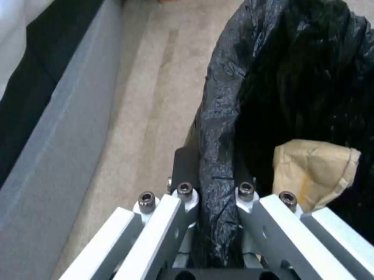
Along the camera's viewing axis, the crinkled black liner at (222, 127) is 0.11 meters out.
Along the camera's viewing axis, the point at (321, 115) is 0.18 meters out.
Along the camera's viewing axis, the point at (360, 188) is 0.19 meters out.
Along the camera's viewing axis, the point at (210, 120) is 0.11 meters out.
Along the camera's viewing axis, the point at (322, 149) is 0.18 meters out.
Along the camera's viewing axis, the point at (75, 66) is 0.50 meters out.
